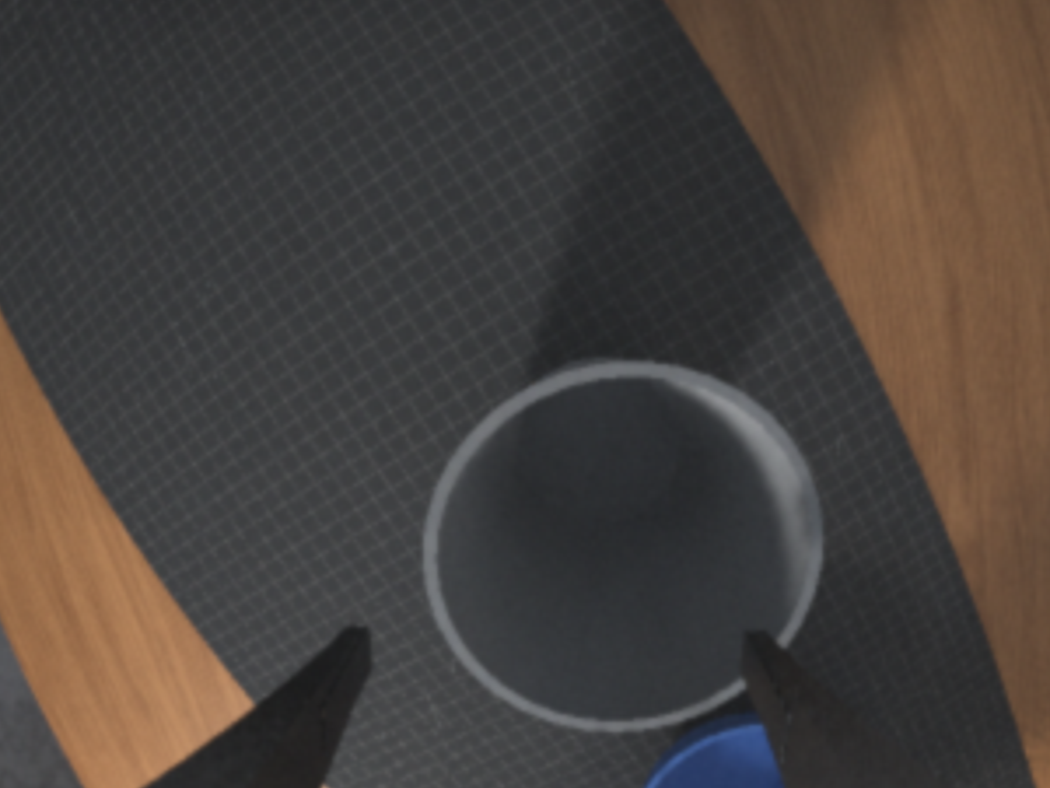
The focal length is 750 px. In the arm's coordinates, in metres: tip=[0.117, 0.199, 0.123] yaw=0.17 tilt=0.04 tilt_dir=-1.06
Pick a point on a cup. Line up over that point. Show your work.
Cup: at (621, 544)
Spot straight below the gripper: (554, 497)
Offset right in the picture ≈ 0.022 m
Offset up in the picture ≈ -0.012 m
Picture right, in the arm's axes = (cos(yaw), sin(yaw)) = (cos(0.17), sin(0.17)) = (0.986, 0.169)
Picture up, in the arm's axes = (-sin(yaw), cos(yaw)) = (-0.169, 0.986)
Move = offset right × picture right + offset up × picture up = 0.022 × (0.986, 0.169) + (-0.012) × (-0.169, 0.986) = (0.024, -0.008) m
Target = tip + move = (0.117, 0.199) + (0.024, -0.008) = (0.141, 0.191) m
Distance to move = √(0.024² + (-0.008)²) = 0.025 m
Lined up before the move (within 0.02 m)? 0.025 ≥ 0.02, so no
